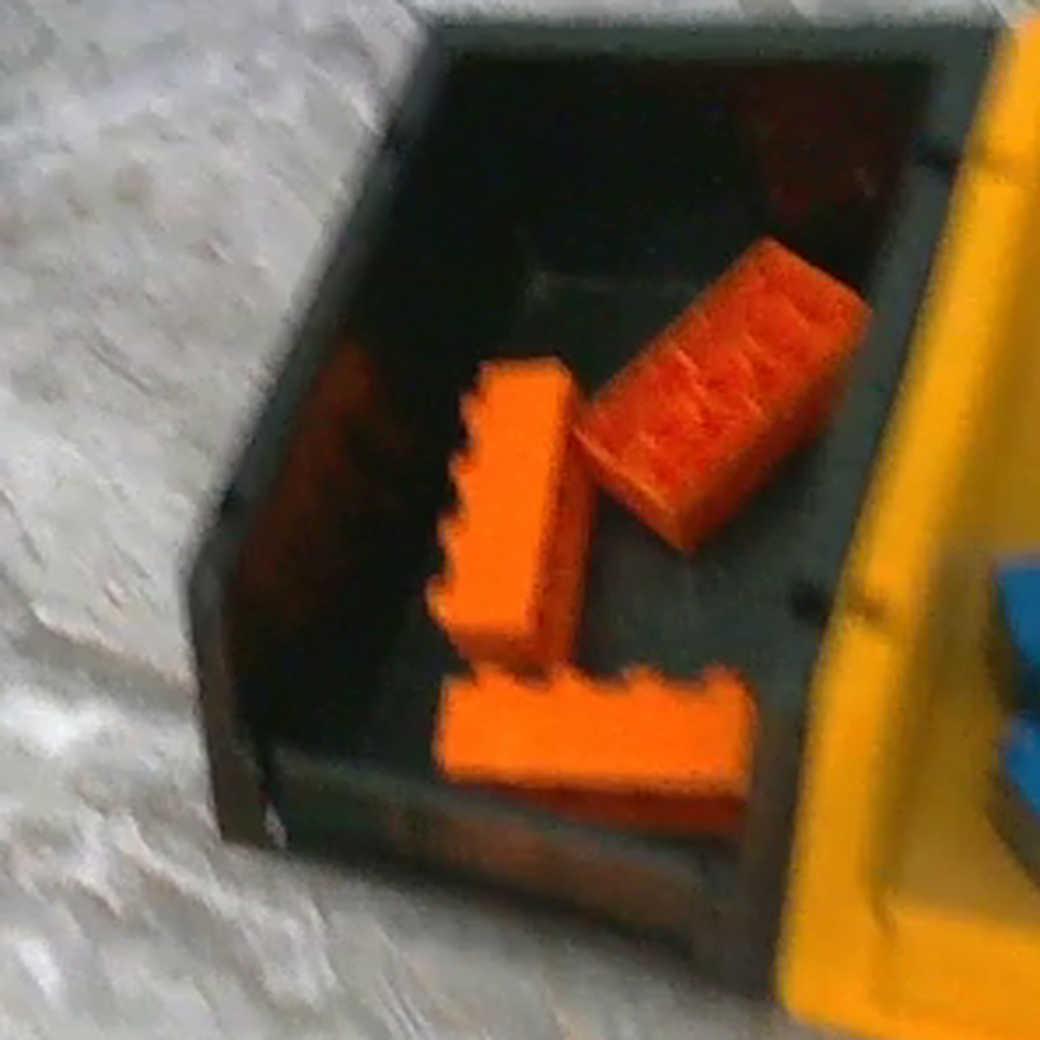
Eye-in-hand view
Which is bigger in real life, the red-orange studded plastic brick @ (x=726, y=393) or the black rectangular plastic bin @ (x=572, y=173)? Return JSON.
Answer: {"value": "black rectangular plastic bin"}
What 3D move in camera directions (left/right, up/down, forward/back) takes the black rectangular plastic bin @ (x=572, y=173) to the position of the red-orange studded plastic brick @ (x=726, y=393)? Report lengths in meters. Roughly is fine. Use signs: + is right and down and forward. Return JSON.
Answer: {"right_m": 0.03, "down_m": 0.05, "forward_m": -0.01}
